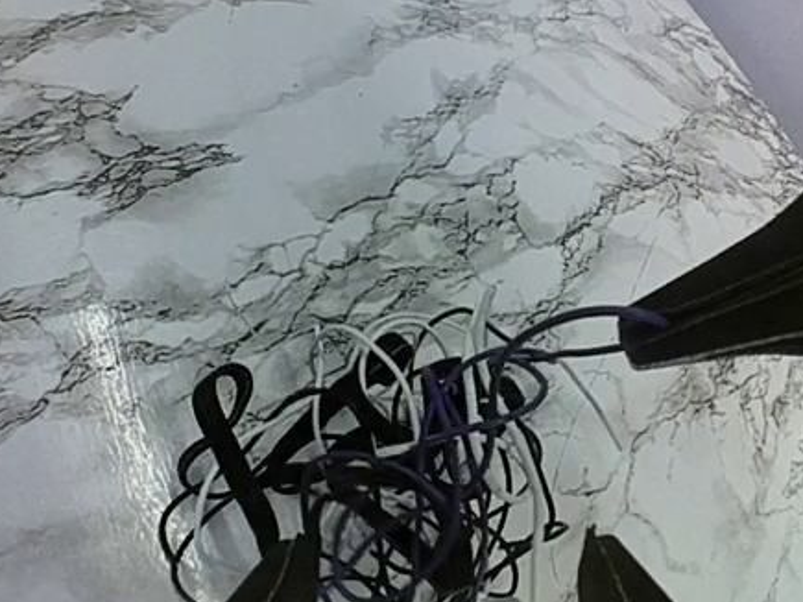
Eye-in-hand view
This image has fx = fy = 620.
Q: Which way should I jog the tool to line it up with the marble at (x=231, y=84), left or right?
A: left
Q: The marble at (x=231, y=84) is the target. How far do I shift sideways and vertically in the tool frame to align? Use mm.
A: left 97, up 43
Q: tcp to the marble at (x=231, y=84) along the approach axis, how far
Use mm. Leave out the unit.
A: 211
